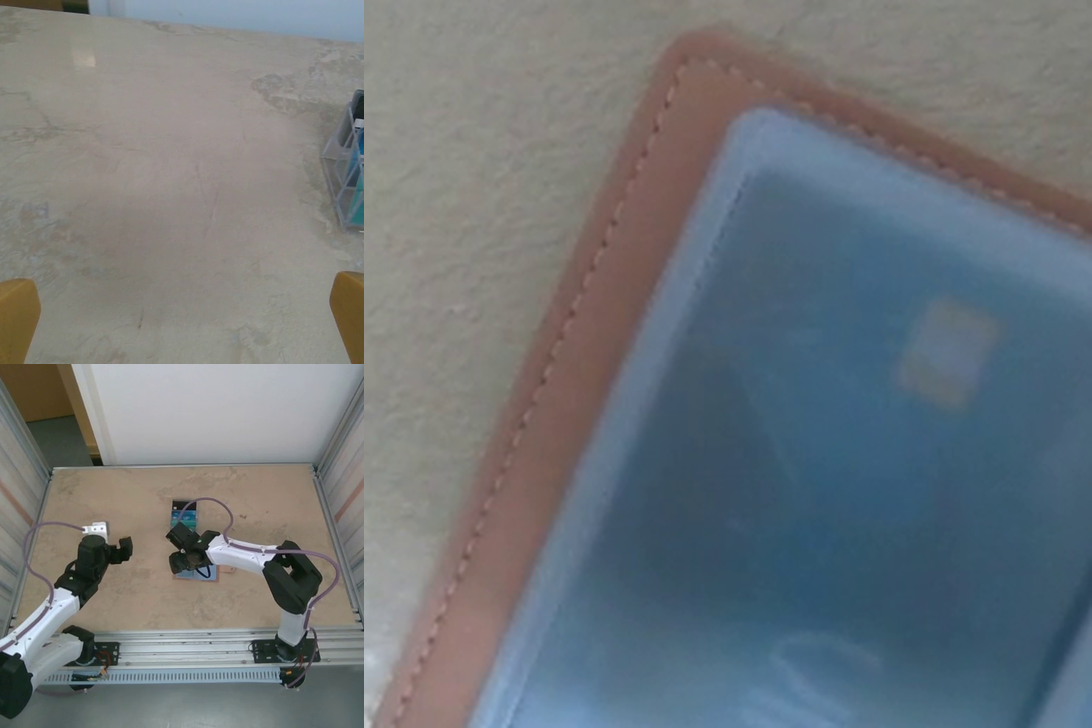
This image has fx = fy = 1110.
viewer distance to the card holder seen at (537, 417): 13.7 centimetres
spatial distance the blue credit card seen at (837, 616) to the card holder seen at (537, 417): 4.4 centimetres
lens-to-blue credit card seen at (837, 616) distance: 12.5 centimetres
pixel (961, 282) camera range: 12.1 centimetres
pixel (843, 60) camera range: 13.1 centimetres
depth reading for pixel (572, 426): 13.6 centimetres
